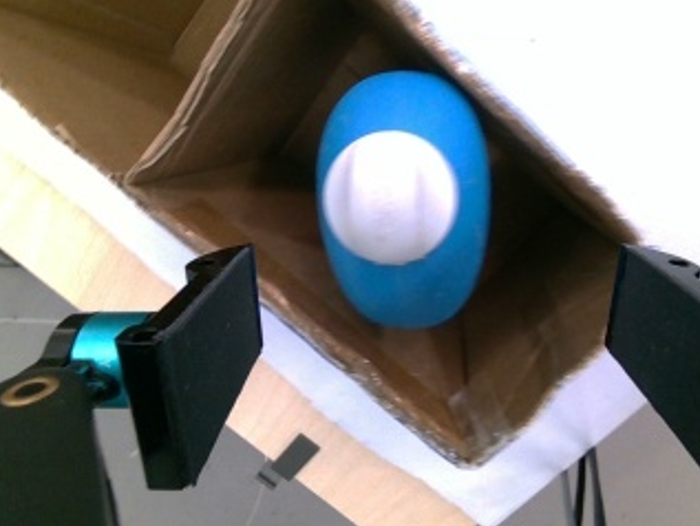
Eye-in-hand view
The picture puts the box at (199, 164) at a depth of 0.20 metres.
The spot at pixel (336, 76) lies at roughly 0.29 metres from the camera.
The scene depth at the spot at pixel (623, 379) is 0.31 metres.
